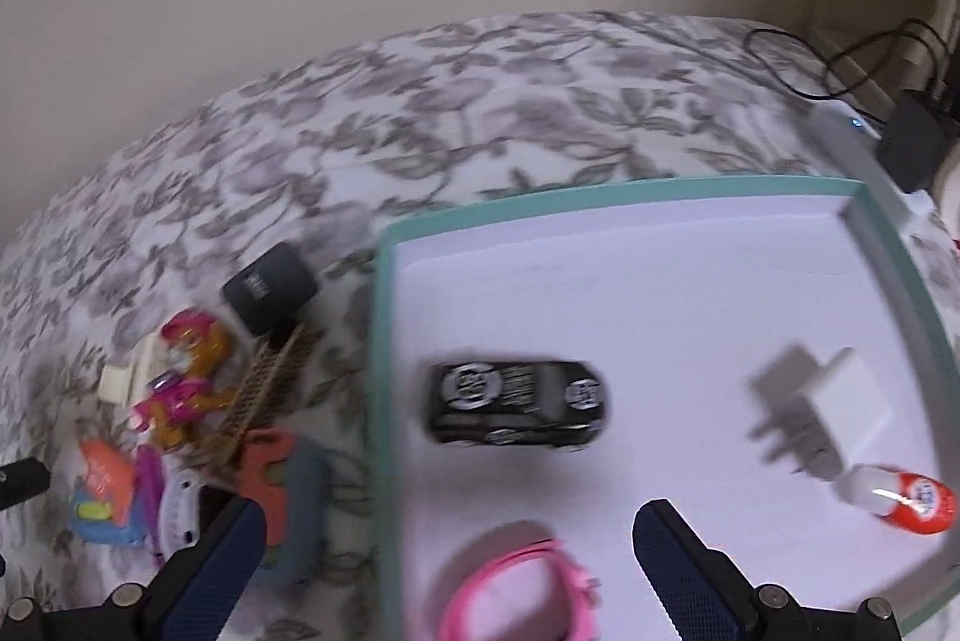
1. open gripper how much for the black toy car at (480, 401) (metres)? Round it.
0.03 metres.
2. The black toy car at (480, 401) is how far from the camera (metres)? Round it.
0.16 metres.
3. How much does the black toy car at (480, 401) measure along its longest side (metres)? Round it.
0.07 metres.
